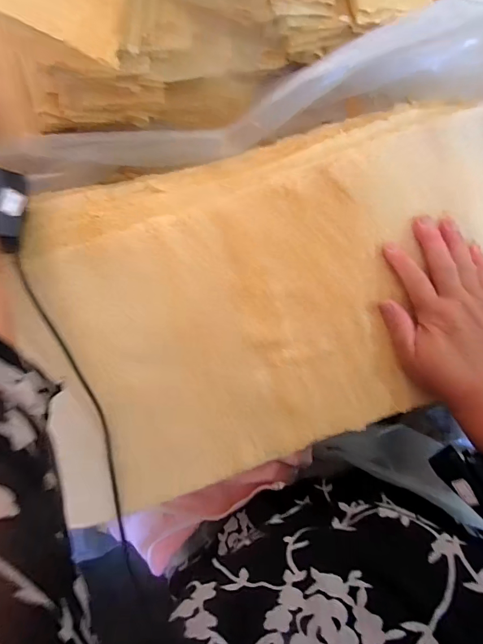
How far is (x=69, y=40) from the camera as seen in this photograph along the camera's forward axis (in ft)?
0.977

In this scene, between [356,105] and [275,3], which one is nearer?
[275,3]

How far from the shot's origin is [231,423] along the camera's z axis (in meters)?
0.375

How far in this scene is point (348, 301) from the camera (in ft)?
1.209

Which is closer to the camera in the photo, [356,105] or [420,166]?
[420,166]

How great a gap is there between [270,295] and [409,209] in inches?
6.45

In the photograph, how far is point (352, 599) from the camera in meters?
0.234

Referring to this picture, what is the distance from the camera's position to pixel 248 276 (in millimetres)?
369

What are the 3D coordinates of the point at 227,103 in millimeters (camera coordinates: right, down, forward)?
(-15, -263, 439)

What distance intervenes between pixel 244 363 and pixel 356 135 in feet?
0.827

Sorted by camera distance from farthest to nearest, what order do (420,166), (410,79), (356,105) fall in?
(356,105) → (410,79) → (420,166)

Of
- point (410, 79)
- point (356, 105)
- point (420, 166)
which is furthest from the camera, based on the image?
point (356, 105)

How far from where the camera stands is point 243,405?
376 millimetres

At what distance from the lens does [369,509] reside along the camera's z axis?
33.1cm

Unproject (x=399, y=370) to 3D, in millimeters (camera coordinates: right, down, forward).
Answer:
(165, 51, 375)

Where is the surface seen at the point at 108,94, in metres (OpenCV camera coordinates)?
(-0.143, -0.246, 0.398)

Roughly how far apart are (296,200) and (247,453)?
26.0cm

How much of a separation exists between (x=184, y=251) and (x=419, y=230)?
0.231 m

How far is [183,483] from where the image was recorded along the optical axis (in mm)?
371

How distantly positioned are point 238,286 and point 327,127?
185mm

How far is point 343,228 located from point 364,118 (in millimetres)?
114

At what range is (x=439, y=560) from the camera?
254 millimetres

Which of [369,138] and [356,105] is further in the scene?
[356,105]
